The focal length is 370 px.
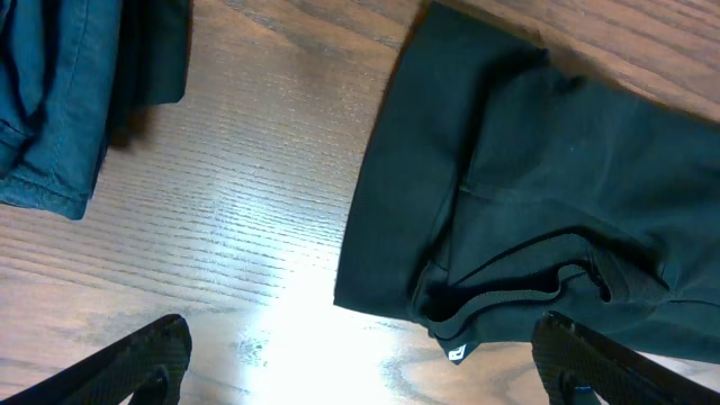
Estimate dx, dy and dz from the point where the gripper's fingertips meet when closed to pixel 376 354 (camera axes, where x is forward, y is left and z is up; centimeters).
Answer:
(19.2, -1.2, -8.6)

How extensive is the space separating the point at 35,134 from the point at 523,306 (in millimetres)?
296

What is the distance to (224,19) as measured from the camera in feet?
0.691

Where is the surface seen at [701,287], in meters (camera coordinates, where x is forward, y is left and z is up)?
(0.293, -0.274, -0.068)

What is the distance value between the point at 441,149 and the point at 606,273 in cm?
15.4

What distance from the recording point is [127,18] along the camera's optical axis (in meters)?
0.174

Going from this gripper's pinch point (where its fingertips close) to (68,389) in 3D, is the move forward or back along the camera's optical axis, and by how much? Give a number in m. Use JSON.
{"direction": "back", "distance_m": 0.038}

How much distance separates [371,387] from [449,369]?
0.215ft

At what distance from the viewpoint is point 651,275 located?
0.901 feet

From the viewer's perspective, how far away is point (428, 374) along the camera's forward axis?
11.75 inches

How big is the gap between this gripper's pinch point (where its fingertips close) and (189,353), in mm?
45

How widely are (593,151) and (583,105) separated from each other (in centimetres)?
3.4

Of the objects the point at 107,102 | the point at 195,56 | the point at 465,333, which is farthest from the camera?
the point at 465,333

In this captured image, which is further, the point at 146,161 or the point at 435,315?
the point at 435,315

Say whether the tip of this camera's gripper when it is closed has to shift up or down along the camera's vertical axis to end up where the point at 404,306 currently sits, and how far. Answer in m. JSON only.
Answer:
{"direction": "down", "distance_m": 0.044}

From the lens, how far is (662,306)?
0.959 ft

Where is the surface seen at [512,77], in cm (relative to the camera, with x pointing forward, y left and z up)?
(23.2, -9.6, 8.0)

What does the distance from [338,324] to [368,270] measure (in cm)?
5.1

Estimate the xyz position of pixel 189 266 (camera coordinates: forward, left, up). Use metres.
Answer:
(0.251, 0.119, -0.043)

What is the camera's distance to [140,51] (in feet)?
0.618

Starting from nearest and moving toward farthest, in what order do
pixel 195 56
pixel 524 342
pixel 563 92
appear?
pixel 195 56 < pixel 563 92 < pixel 524 342

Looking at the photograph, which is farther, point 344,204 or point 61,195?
point 344,204

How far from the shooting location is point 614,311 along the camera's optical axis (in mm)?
277

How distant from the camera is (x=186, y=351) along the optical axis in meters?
0.094

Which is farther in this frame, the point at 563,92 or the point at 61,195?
the point at 563,92

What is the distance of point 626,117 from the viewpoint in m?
0.250

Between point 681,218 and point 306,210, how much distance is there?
277 mm
